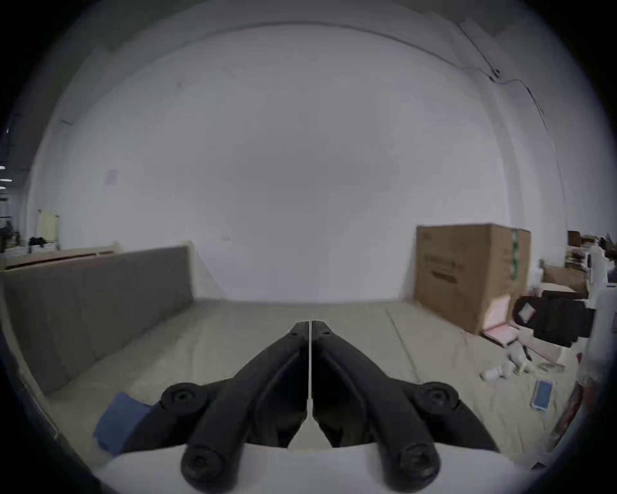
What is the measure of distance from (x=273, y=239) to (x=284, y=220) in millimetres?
131

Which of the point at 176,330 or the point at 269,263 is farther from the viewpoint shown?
the point at 269,263

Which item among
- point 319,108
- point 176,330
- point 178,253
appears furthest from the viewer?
point 319,108

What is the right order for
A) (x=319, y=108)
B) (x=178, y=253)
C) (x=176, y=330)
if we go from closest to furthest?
(x=176, y=330)
(x=178, y=253)
(x=319, y=108)

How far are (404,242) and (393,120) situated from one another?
2.950 feet

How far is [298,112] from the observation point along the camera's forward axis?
3.341ft

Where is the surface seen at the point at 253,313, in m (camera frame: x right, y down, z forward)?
(-0.300, 0.353, 0.914)

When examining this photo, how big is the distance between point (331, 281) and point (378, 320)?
0.385 m

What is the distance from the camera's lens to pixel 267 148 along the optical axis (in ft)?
3.394

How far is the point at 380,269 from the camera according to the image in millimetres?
1119

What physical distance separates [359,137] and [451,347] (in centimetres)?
126.9

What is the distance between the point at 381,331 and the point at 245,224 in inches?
37.19

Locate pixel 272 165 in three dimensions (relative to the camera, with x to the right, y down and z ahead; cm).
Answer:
(-22.2, -51.1, 104.6)

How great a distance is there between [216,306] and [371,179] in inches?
48.94

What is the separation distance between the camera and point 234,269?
1083 mm

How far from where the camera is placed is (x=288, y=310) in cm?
97.3

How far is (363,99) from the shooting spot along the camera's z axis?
1018mm

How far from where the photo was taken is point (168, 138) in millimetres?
991

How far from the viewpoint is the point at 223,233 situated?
1066mm

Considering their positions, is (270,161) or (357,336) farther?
(270,161)

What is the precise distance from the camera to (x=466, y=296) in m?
0.641

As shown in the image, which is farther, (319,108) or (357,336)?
(319,108)

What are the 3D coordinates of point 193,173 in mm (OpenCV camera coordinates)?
(-790, -512, 1026)
